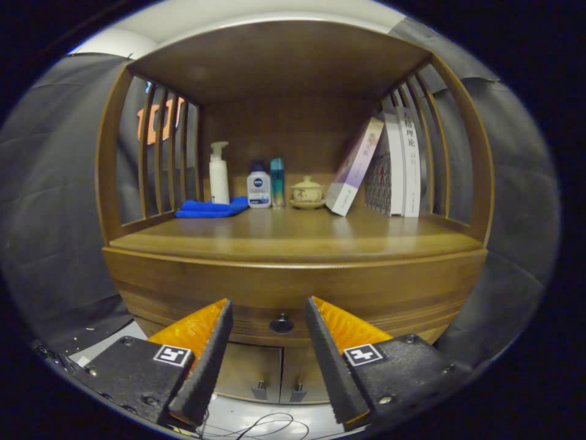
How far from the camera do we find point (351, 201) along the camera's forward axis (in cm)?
36.4

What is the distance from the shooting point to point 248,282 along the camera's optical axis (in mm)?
177

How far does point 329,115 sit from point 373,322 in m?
0.542

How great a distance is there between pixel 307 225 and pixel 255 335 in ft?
0.653

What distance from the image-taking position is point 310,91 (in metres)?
0.418

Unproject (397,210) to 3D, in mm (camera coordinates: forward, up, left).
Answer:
(359, 22, -213)

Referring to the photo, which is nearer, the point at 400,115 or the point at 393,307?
the point at 393,307

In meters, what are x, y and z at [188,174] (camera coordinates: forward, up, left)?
(0.475, 0.147, 0.283)

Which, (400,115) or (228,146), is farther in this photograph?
(228,146)

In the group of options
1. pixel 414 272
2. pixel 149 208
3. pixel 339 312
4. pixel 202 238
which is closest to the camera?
pixel 339 312

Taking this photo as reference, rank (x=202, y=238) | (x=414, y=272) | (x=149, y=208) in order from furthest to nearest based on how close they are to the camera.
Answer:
(x=149, y=208), (x=202, y=238), (x=414, y=272)

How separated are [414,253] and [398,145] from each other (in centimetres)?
27.0

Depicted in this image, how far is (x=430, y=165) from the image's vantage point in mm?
289

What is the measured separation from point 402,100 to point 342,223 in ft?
1.199

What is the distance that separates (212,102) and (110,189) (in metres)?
0.425

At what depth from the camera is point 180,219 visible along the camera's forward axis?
0.359 meters

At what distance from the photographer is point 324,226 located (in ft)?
0.979

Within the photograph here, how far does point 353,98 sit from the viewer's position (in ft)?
1.452

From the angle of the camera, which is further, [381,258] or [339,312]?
[381,258]

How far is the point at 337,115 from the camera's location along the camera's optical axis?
18.19 inches

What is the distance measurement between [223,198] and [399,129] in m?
0.441

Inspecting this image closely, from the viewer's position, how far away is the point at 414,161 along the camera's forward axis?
12.72 inches

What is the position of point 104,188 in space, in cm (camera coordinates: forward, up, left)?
(18.2, 5.6, 27.3)
